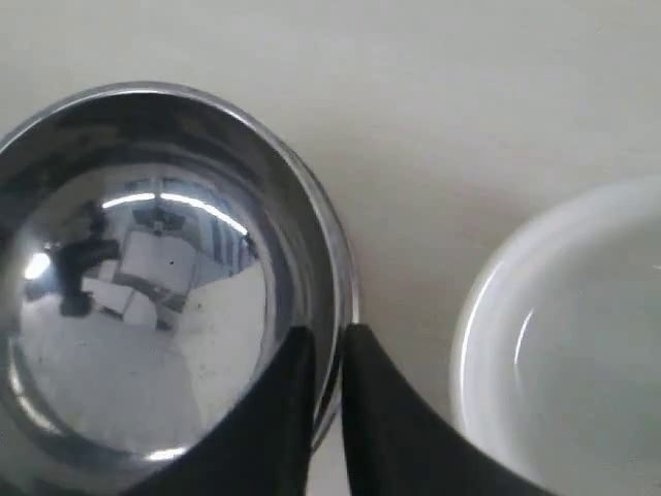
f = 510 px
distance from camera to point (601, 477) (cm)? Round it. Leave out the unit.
19
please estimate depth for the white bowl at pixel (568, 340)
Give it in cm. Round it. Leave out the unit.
20
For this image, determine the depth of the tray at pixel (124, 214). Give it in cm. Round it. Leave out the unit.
Not visible.
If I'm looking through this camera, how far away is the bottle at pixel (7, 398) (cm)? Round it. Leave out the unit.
No bottle in view.
